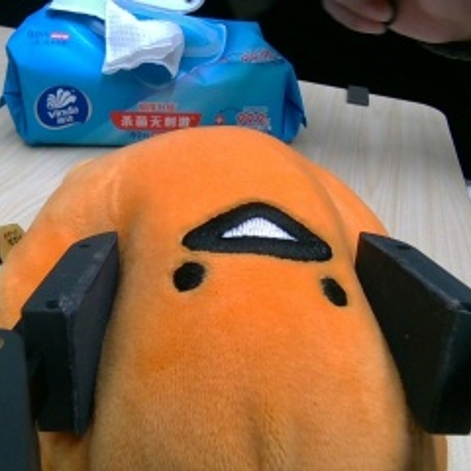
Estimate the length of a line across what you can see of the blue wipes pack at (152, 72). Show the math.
True size ≈ 19.1 cm
Endpoints: (6, 72), (293, 72)
Size in pixels = 293 - 6 = 287 px
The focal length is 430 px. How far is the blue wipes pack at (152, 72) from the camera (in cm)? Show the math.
Distance = focal length × true size / size in pixels = 430 × 19.1 / 287 = 28.6 cm
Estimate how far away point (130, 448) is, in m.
0.070
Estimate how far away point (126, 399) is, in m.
0.074
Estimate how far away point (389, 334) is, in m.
0.086
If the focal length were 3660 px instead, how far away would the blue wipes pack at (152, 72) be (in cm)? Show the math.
Distance = focal length × true size / size in pixels = 3660 × 19.1 / 287 = 243.6 cm
